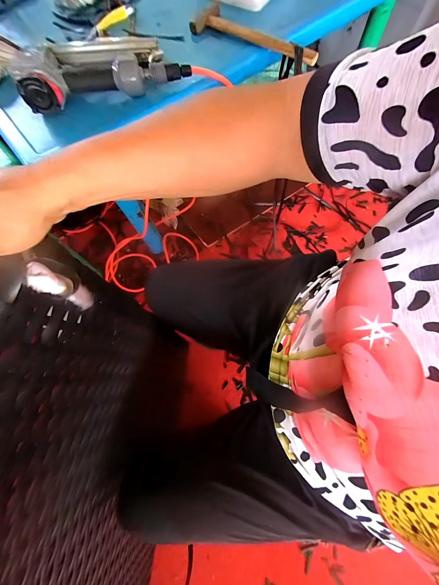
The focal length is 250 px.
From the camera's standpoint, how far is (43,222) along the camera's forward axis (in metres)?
0.195

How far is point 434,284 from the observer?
150mm

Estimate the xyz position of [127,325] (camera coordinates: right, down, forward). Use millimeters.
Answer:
(-125, 49, 353)

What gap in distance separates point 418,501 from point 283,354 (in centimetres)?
18.5

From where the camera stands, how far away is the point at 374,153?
169 millimetres

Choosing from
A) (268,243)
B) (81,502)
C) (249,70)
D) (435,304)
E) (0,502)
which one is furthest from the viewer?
(268,243)

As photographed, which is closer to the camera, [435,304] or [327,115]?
[435,304]

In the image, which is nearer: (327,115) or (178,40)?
(327,115)

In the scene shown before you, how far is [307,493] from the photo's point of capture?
0.280 m

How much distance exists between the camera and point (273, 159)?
0.220m

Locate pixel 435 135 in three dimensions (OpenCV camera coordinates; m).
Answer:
(0.132, -0.095, 0.144)

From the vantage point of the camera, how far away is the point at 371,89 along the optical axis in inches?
6.17

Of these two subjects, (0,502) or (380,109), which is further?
(0,502)

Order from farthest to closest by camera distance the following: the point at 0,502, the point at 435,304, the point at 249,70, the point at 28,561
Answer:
the point at 249,70 > the point at 28,561 > the point at 0,502 > the point at 435,304

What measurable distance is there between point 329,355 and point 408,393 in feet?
0.304

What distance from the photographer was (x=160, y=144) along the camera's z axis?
19.5 centimetres

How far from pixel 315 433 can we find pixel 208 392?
1.858 feet

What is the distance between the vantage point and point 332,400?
0.225 m

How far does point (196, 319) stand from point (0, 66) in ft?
1.912

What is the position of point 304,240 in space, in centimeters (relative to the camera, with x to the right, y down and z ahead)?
(32.6, -18.9, 90.7)

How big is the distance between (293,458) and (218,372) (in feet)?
1.671

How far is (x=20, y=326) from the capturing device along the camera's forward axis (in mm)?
207

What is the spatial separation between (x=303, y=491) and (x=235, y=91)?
42.1 cm
